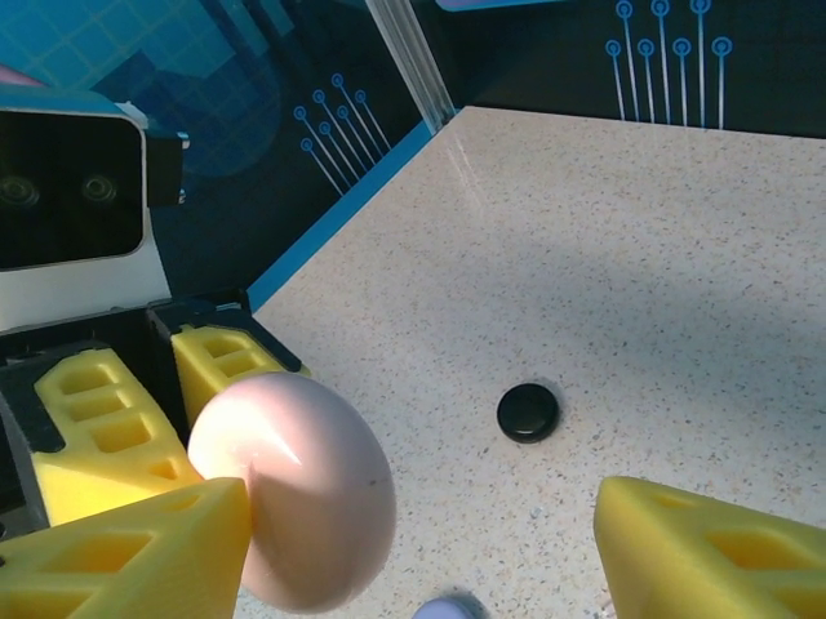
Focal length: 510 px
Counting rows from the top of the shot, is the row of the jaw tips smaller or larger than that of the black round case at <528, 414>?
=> larger
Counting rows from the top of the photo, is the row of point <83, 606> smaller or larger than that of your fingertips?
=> larger
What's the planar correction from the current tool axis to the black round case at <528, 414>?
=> 8.5 cm to the right / 16.9 cm down
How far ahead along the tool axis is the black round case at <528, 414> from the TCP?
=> roughly 24.8 cm
